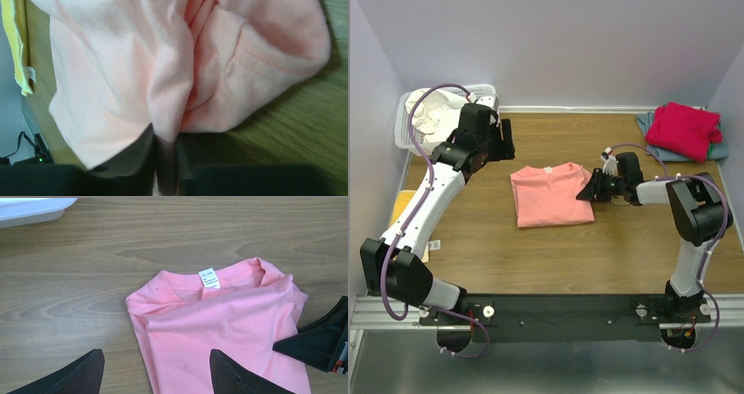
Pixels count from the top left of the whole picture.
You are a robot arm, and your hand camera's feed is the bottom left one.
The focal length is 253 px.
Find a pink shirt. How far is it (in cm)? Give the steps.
Location: (216, 339)
Edges: (144, 360), (300, 315)
Span in pixels = √((300 − 144)² + (360 − 315)²) = 162 px
Real span ≈ 25.4 cm
Depth = focal length × real span ÷ span in pixels = 253 × 25.4 ÷ 162 = 39.7 cm
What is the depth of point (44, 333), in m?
0.35
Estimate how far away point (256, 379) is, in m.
0.10
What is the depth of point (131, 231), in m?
0.38
